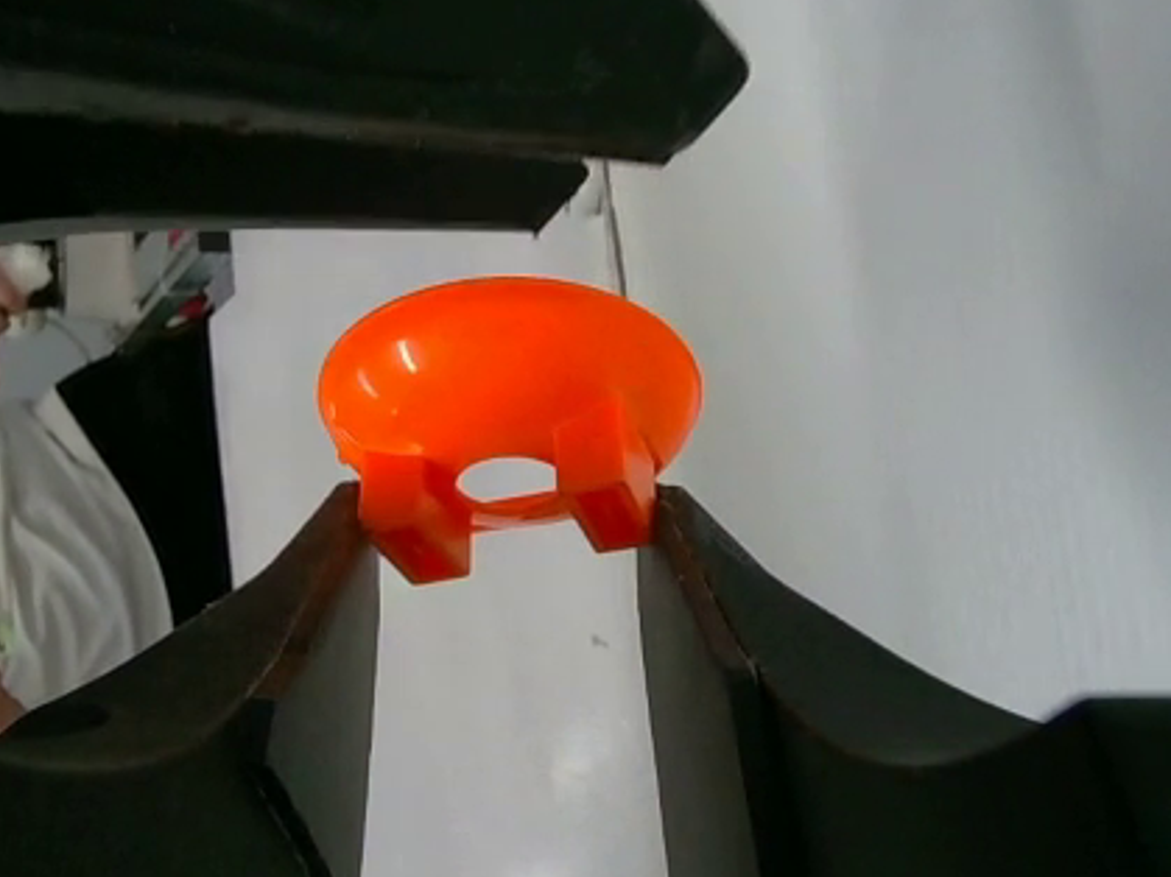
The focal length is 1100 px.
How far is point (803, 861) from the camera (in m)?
0.063
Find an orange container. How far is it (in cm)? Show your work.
Pixel: (462, 375)
Endpoints: (338, 450), (699, 388)
Span in the image = √((699 - 338)² + (450 - 388)²) = 366 px
Actual span ≈ 4.3 cm
Distance from the camera = focal length × actual span / span in the image = 1100 × 4.3 / 366 = 12.9 cm
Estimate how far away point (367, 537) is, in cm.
13.0
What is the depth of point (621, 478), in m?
0.118
